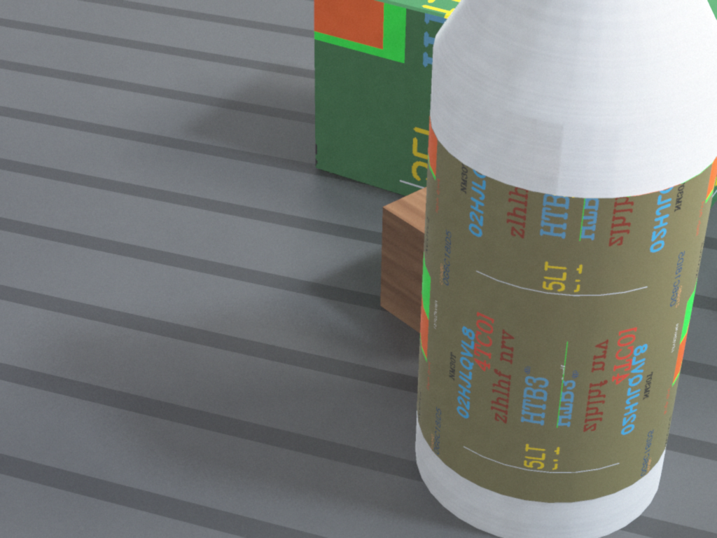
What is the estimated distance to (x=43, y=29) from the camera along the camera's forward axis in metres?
0.604

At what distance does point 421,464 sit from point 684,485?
7.1 centimetres

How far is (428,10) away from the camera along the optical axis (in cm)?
45.2

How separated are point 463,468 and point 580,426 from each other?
36 millimetres

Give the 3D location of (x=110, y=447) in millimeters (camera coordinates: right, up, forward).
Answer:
(-69, -50, 389)

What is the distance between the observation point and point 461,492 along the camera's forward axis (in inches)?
14.27

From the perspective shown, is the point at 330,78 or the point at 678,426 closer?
the point at 678,426

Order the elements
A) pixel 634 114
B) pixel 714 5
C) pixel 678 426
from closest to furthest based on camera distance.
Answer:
pixel 634 114
pixel 678 426
pixel 714 5

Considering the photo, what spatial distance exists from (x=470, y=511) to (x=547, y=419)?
4.2 centimetres

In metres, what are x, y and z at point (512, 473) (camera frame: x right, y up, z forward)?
(0.038, -0.051, 0.349)

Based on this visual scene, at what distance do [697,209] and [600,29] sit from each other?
53 mm

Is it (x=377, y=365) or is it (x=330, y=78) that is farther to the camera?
(x=330, y=78)

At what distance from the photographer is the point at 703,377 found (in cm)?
41.6

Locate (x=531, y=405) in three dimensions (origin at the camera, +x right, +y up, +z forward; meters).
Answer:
(0.041, -0.033, 0.335)

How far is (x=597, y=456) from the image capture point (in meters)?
0.345

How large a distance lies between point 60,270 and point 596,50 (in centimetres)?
22.9

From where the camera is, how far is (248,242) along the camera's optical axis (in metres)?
0.472

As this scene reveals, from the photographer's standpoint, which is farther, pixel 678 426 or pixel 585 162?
pixel 678 426

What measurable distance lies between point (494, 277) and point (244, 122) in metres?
0.239

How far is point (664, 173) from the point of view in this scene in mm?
300

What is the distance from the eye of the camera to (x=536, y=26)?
0.956ft

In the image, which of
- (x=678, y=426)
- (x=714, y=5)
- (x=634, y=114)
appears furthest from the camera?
(x=714, y=5)

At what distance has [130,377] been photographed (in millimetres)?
414
